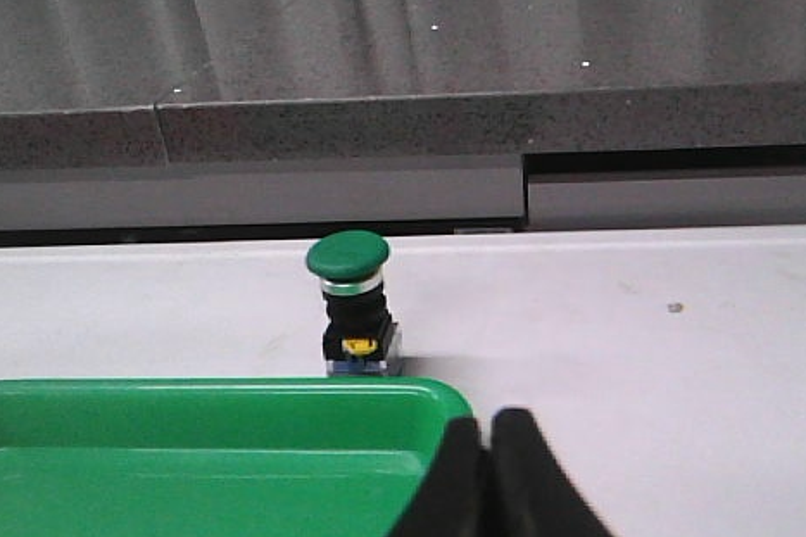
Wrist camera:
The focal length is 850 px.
(1) Find: distance between gripper tips and the green button near <346, 256>.
Solution: 27.6 cm
